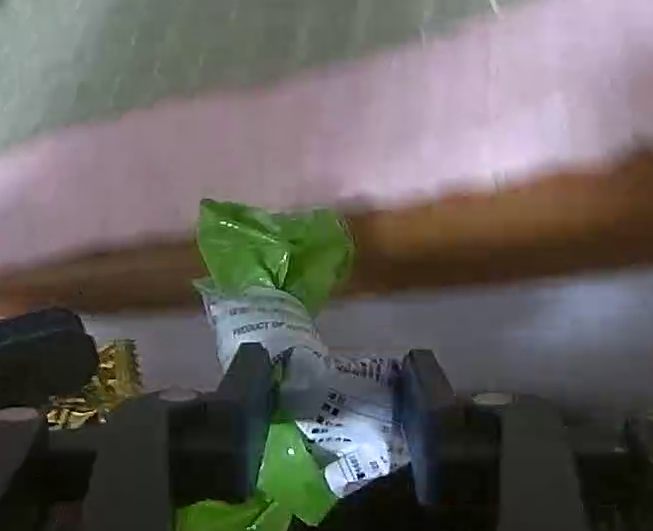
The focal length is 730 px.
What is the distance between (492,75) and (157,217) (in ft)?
0.45

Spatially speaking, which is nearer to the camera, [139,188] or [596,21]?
[596,21]

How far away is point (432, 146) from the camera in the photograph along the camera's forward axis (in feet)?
0.76

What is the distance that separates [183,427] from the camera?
0.305 feet

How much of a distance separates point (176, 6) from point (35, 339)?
8.61 inches

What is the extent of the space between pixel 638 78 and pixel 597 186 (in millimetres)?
37

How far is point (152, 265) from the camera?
0.926ft

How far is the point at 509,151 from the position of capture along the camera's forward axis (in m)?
0.22

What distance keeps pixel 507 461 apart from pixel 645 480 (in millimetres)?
16

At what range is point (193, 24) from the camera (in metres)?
0.35

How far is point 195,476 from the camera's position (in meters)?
0.09

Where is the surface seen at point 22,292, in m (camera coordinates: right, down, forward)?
(-0.142, 0.015, 0.329)

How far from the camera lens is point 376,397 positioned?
0.14 m

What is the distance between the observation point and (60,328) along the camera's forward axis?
0.23 meters

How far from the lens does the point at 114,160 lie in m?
0.32

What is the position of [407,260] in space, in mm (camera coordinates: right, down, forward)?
(26, -2, 239)

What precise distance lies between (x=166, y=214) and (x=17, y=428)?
20.2cm

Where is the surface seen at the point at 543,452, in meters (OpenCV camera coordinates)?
(0.025, 0.022, 0.082)

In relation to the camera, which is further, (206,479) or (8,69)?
(8,69)

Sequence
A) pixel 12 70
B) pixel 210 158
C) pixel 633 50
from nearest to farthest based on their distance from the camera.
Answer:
pixel 633 50 < pixel 210 158 < pixel 12 70

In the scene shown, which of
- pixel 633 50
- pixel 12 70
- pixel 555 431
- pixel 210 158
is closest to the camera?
pixel 555 431

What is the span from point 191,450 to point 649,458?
0.180 ft

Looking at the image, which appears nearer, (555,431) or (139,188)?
(555,431)
